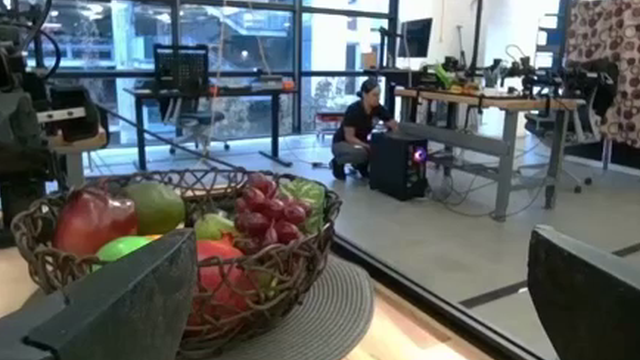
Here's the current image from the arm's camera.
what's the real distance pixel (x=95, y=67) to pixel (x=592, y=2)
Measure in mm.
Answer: About 4581 millimetres
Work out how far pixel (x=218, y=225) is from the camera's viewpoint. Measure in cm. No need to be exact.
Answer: About 46 centimetres
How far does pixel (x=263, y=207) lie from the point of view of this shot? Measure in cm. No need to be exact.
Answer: About 43 centimetres
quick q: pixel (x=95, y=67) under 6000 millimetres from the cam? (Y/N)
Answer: Y
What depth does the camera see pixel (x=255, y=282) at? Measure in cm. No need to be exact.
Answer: About 39 centimetres
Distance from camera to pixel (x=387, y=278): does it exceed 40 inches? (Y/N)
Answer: N
